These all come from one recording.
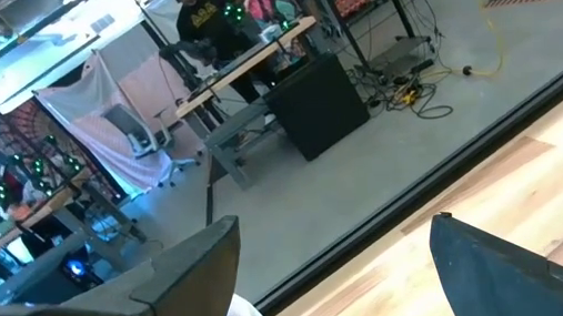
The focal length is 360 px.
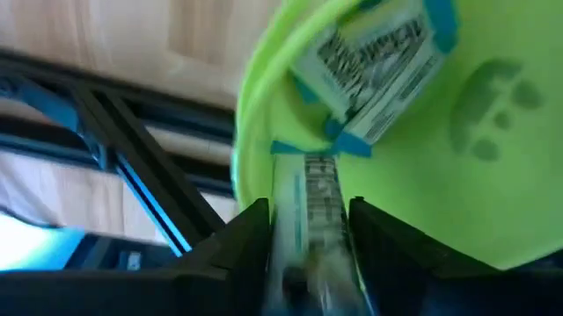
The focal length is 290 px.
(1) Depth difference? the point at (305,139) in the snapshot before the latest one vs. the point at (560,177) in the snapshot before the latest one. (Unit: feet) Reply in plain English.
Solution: 7.9 feet behind.
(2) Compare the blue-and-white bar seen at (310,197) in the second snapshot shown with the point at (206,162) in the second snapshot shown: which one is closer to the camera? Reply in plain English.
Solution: I'd say the blue-and-white bar seen at (310,197) in the second snapshot shown.
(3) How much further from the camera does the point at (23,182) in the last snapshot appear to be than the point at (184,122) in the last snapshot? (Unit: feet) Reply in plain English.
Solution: Roughly 0.2 feet.
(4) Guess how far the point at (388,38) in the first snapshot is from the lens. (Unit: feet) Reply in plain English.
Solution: I'd say 11.8 feet.
